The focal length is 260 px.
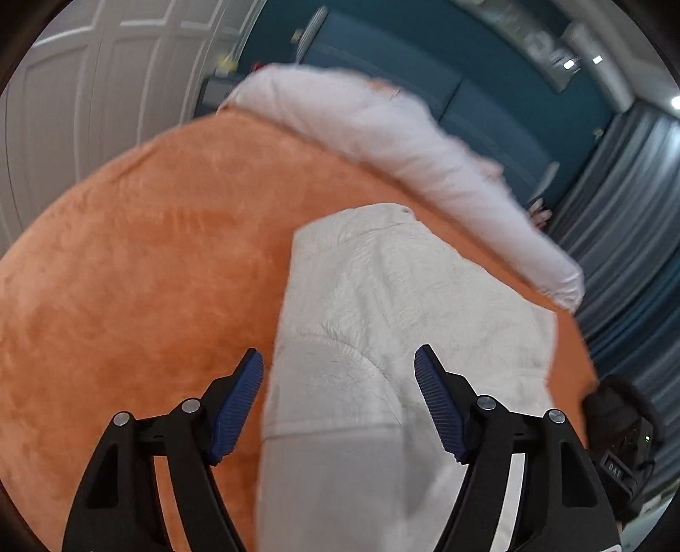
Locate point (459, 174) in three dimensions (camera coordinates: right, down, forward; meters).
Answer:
(0.364, -0.341, 0.701)

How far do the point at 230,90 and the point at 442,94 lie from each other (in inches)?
49.57

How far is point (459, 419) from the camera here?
68mm

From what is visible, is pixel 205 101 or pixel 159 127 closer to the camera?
pixel 159 127

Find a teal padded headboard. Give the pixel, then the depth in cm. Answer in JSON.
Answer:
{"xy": [488, 106], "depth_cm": 118.8}

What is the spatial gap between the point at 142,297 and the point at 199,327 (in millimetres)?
76

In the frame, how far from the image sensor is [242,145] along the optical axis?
1.744ft

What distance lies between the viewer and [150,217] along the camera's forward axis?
0.944 feet

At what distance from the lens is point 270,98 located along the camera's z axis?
2.065ft

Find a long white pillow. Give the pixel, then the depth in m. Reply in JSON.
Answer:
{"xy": [382, 140], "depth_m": 0.675}

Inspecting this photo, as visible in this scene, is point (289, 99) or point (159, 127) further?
point (159, 127)

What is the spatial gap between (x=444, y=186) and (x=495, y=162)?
106.8 cm

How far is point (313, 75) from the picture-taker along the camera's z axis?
0.63m

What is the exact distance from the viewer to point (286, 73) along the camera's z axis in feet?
2.04

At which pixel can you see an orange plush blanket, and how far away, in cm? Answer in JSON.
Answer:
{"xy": [140, 271], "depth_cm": 23.7}

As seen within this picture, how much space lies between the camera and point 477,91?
1149mm

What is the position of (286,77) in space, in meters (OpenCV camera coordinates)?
(-0.171, -0.648, 0.618)

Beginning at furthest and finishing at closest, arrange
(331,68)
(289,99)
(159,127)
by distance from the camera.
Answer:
(331,68) → (159,127) → (289,99)

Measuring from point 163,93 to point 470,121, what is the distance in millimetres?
1758

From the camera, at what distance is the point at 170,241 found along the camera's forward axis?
0.930ft
